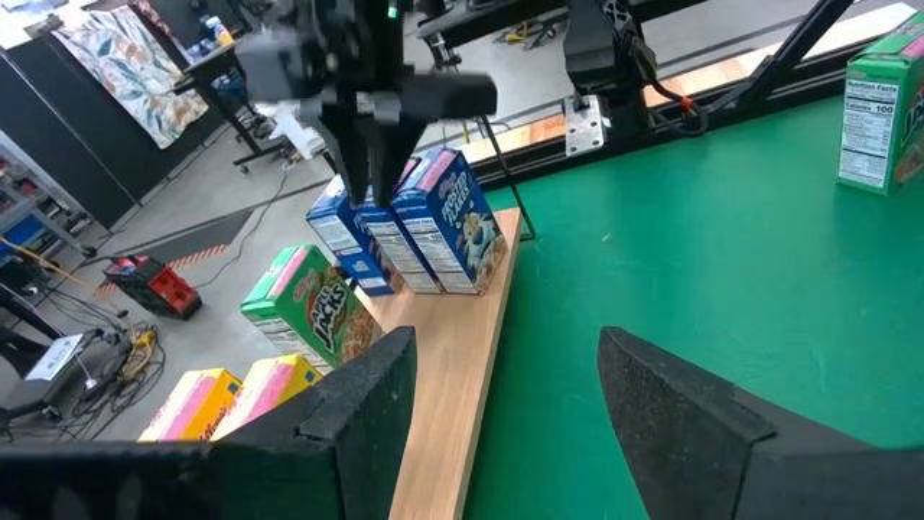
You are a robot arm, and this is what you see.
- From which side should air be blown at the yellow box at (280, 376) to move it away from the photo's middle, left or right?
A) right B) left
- A)
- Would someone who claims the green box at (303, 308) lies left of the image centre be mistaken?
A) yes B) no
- B)
